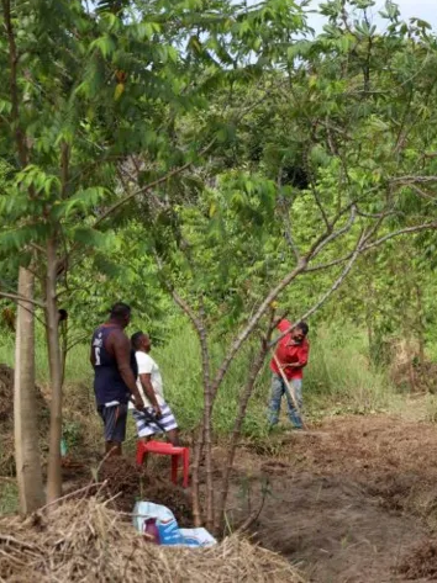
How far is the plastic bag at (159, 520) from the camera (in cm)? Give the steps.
Endpoints: (133, 508), (181, 538)
True span ≈ 35.3 cm
Span in pixels = √((181 − 133)² + (538 − 508)²) = 57 px
Focal length ≈ 1140 px
Depth = focal length × true span ÷ span in pixels = 1140 × 35.3 ÷ 57 = 706.0 cm
